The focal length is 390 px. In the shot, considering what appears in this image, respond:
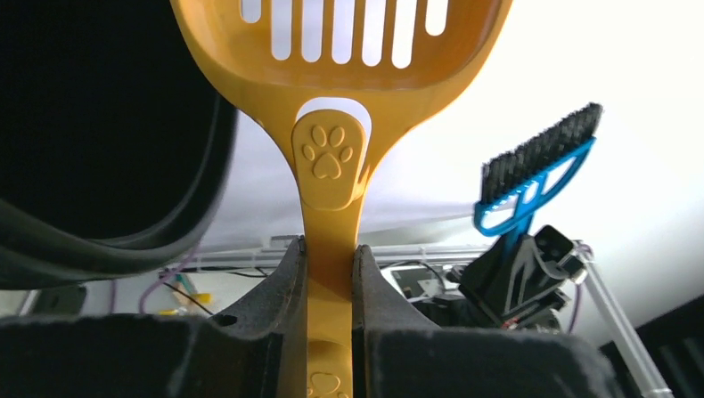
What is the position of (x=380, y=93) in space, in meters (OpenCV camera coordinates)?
(0.008, -0.031, 0.114)

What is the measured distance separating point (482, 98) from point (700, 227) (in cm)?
96.7

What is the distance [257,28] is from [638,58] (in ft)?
2.356

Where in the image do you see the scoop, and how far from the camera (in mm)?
(332, 158), 109 mm

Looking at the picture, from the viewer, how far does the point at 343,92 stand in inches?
4.47

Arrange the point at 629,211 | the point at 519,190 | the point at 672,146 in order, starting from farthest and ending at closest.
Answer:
the point at 629,211
the point at 672,146
the point at 519,190

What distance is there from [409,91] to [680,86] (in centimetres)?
81.1

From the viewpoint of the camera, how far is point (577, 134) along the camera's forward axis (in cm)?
25.3

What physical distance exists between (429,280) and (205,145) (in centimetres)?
76.0

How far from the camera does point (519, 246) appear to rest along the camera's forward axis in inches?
12.07

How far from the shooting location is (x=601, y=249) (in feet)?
3.581

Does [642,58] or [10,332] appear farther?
[642,58]

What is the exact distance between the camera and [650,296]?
127.1 centimetres

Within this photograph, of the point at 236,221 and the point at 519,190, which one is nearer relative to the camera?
the point at 519,190

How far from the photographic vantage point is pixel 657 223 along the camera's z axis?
104.5 centimetres

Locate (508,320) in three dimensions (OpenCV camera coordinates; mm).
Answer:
(140, 110, 342)

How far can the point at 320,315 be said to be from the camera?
0.141 meters

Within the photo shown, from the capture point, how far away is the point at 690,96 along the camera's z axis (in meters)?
0.694
